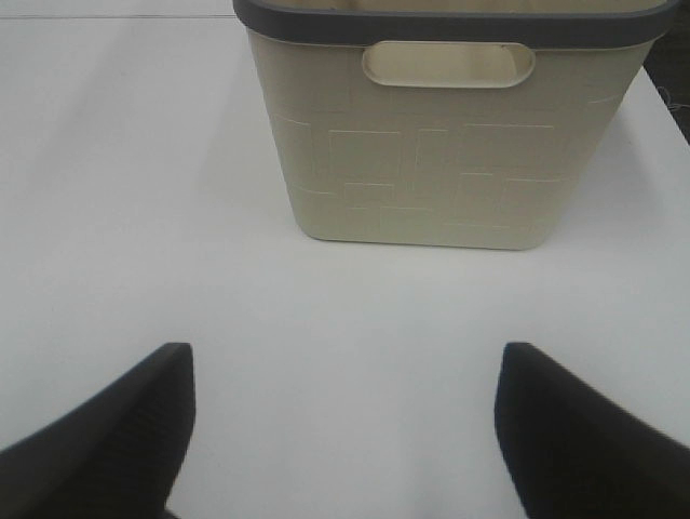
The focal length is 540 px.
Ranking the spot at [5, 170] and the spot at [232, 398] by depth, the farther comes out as the spot at [5, 170].
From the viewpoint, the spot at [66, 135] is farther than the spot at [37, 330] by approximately 12.8 centimeters.
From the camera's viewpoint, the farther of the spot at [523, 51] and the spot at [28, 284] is the spot at [28, 284].
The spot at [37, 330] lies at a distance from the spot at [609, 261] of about 42.5 centimeters.
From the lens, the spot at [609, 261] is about 41.8 centimeters away.
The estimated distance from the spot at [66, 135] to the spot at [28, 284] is 17.5 centimeters.
